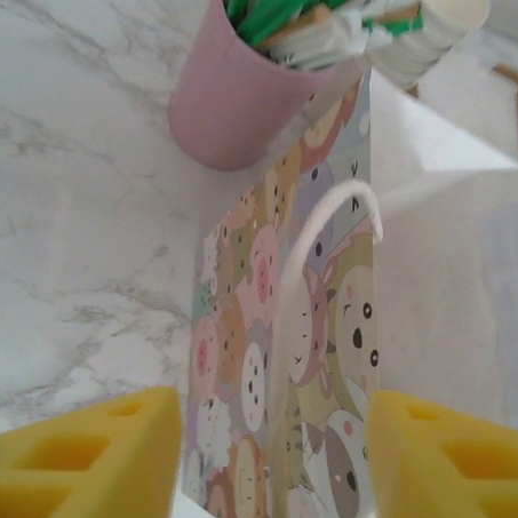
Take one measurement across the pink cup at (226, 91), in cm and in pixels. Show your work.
True size ≈ 9.7 cm
Endpoints: (185, 65), (283, 128)
Size in the image = √((283 − 185)² + (128 − 65)²) = 117 px
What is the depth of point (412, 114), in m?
0.19
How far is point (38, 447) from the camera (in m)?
0.07
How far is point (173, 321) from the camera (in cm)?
39.0
